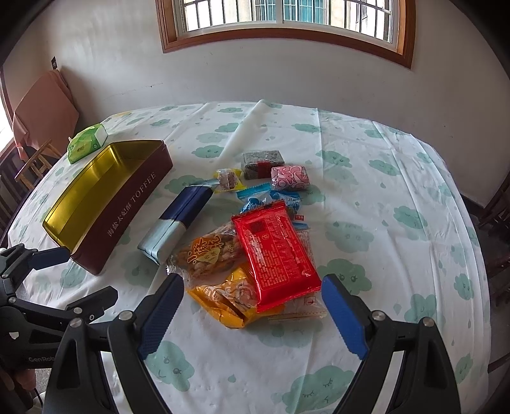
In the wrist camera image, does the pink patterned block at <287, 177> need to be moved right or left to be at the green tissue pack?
left
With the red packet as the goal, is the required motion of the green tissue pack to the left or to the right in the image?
right
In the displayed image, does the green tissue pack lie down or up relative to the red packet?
up
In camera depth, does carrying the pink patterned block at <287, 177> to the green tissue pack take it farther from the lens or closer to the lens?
farther
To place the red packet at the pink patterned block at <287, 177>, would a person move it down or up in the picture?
up
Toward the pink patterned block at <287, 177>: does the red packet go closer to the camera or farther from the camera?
farther
